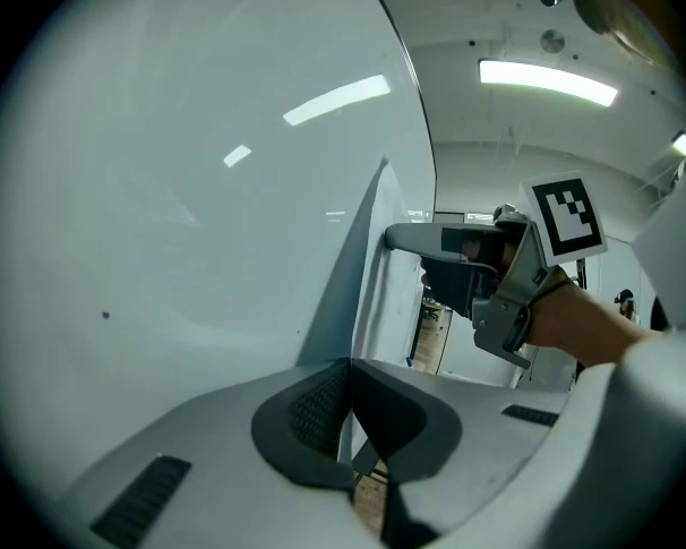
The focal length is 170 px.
how far away is point (460, 331) from the camera in this shot
In centimeters, please. No need to be exact. 213 cm
What's the range from the camera to point (265, 239)? In centimeters, please. No need to be exact. 7 cm
how far away is point (461, 362) from point (472, 276)
In centimeters, please. No need to be exact. 289 cm
